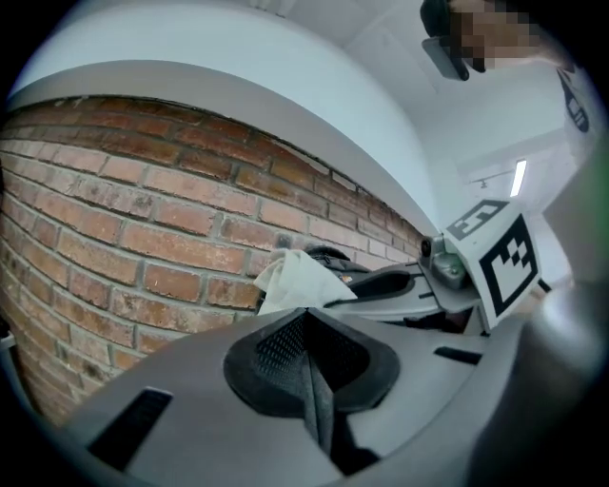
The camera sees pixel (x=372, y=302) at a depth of 111 millimeters.
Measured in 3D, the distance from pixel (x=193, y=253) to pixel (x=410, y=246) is 886 millimeters.
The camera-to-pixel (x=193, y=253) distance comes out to 211 millimeters.
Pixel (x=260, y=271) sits 267 millimeters from the camera.
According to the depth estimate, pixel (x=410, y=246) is 672 millimeters from the camera.
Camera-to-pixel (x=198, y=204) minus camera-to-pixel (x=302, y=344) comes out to 129 millimeters.
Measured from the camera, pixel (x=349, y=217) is 427 millimeters away.
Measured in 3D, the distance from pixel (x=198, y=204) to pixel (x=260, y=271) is 173 millimeters.
